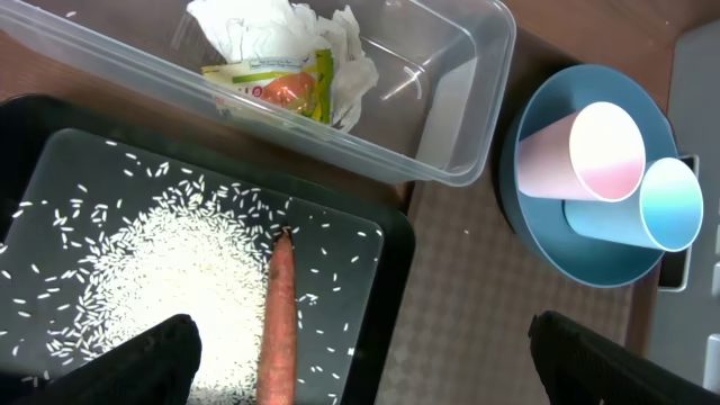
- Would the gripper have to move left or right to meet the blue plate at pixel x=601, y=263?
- right
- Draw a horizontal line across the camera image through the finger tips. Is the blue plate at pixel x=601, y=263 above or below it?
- above
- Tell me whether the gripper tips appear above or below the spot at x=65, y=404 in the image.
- above
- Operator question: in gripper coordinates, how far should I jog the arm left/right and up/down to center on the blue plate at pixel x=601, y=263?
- 22.7 centimeters right, 13.2 centimeters down
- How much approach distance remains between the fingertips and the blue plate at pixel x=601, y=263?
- about 21.5 centimeters
